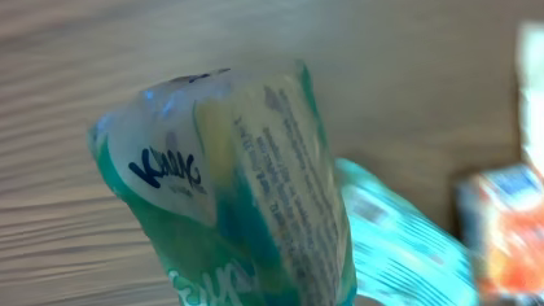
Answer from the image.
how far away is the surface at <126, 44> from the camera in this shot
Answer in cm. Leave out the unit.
25.4
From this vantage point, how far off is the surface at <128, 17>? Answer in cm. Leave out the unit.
25.1
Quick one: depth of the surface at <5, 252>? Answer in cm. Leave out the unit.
27.5
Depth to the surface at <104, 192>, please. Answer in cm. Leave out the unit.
26.9
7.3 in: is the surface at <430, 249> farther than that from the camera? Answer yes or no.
Yes
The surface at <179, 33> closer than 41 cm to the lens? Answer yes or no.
Yes
